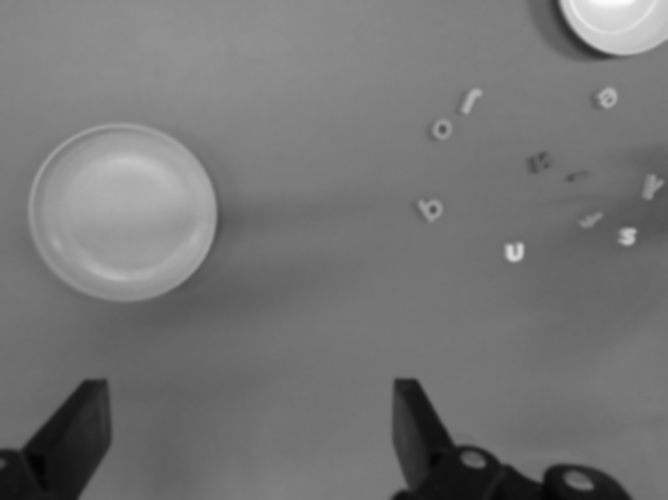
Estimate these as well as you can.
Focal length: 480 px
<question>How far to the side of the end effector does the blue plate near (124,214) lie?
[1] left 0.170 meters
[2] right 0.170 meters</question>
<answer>[1] left 0.170 meters</answer>
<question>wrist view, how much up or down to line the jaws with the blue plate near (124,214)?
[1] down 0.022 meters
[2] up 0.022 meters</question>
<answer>[2] up 0.022 meters</answer>
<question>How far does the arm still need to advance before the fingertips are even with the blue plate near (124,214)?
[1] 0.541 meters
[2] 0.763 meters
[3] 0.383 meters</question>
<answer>[3] 0.383 meters</answer>
